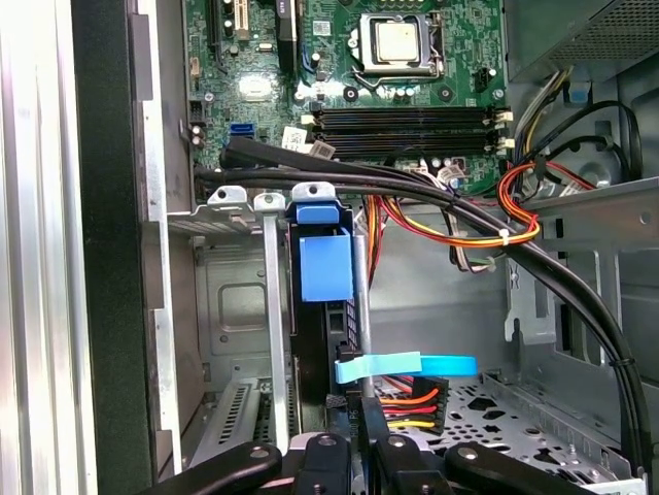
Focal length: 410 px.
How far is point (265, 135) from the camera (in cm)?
30.3
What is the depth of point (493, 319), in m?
0.340
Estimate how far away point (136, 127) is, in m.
0.146
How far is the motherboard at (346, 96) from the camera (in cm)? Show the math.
Real size ≈ 24.6 cm
Endpoints: (188, 96), (505, 96)
Size in the image = 505 - 188 = 317 px
Depth = focal length * real size / size in the image = 410 * 24.6 / 317 = 31.8 cm
